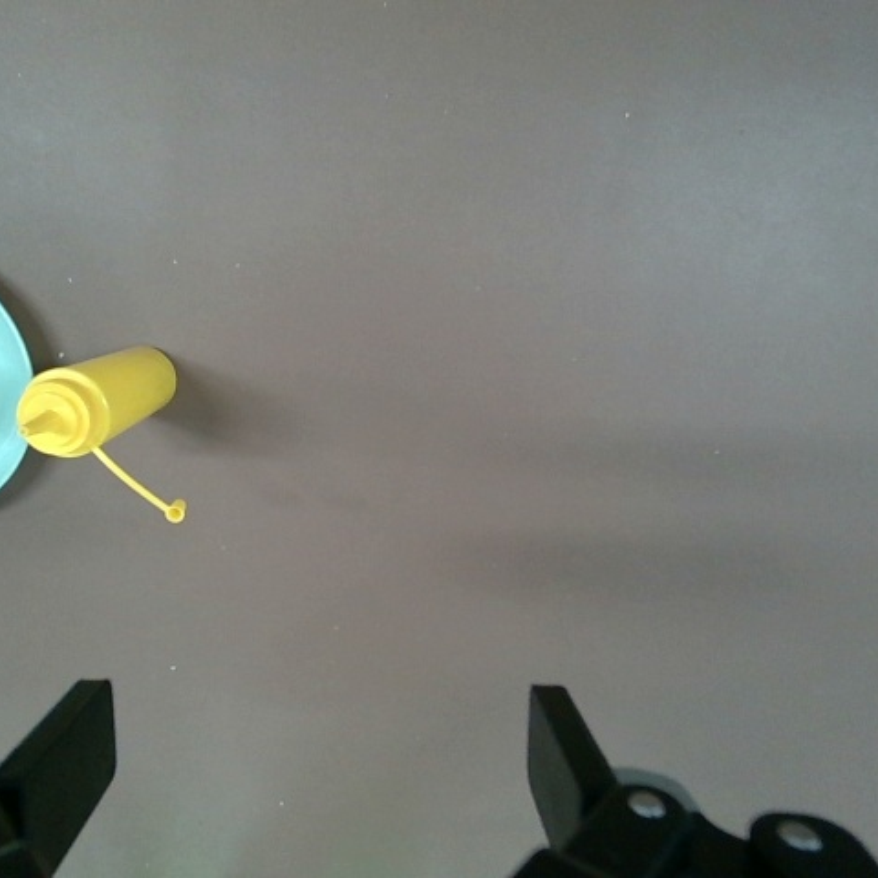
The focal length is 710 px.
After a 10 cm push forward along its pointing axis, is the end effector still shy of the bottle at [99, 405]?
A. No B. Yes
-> B. Yes
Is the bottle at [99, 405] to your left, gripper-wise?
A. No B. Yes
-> B. Yes
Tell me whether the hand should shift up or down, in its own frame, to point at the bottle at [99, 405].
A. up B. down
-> A. up
